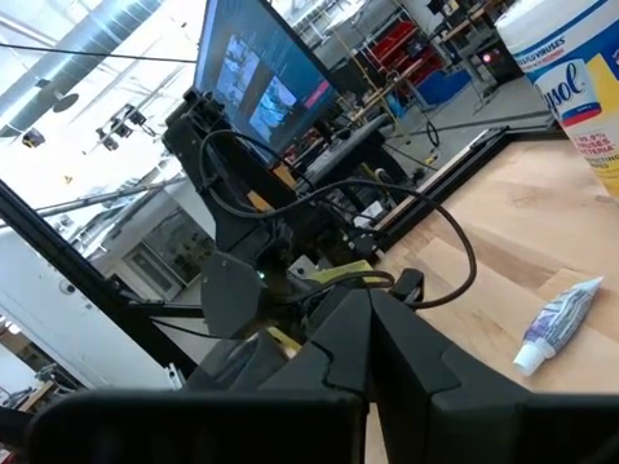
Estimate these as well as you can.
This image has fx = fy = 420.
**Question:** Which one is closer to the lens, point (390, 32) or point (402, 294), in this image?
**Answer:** Point (402, 294) is in front.

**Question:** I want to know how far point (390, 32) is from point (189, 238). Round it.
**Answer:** It's about 12ft.

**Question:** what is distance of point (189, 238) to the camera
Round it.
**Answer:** The depth is 16ft.

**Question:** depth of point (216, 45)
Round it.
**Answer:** 4ft.

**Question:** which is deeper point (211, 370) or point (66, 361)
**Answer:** Point (66, 361), I'd say.

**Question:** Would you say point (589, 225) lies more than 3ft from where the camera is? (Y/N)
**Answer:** N

